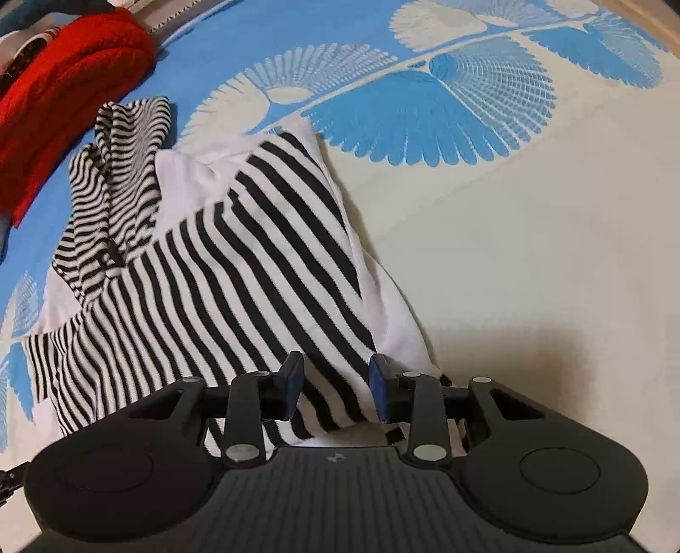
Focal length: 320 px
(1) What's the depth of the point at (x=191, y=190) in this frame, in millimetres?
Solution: 248mm
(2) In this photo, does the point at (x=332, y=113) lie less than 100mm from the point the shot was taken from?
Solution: no
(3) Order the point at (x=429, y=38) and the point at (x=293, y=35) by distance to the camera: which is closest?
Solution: the point at (x=429, y=38)
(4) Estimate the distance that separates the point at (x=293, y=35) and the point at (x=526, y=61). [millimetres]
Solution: 325mm
